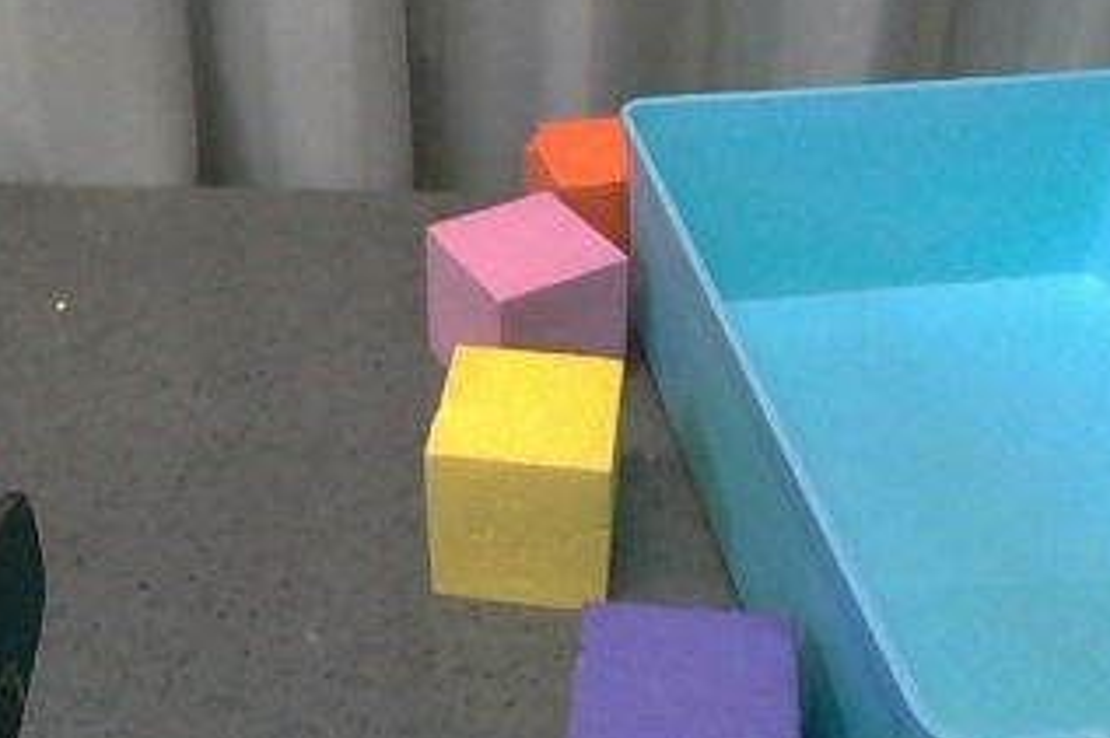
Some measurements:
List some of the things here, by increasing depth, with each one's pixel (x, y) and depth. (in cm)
- yellow cube: [519, 456], 43.6 cm
- pink cube: [526, 271], 52.4 cm
- orange cube: [583, 162], 60.4 cm

